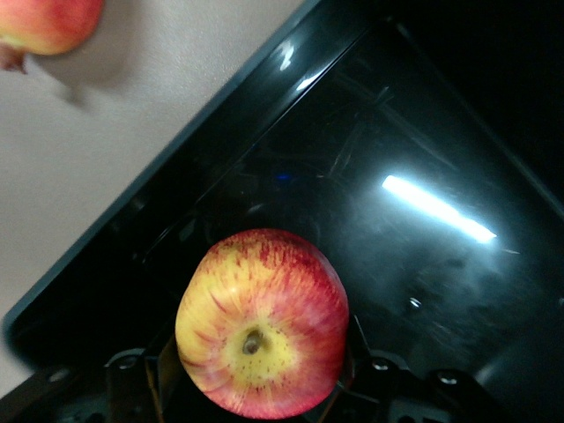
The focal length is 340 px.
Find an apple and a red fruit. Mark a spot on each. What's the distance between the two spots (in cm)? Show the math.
Apple: pixel (263, 313), depth ≈ 12.2 cm
Red fruit: pixel (38, 26), depth ≈ 15.8 cm
Difference across the image ≈ 16.3 cm
Depth difference = 15.8 - 12.2 = 3.6 cm
Distance = sqrt(difference across the image^2 + depth difference^2) = sqrt(16.3^2 + 3.6^2) = 16.7 cm
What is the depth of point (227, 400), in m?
0.128
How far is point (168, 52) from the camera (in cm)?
20.6
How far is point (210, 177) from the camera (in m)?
0.209
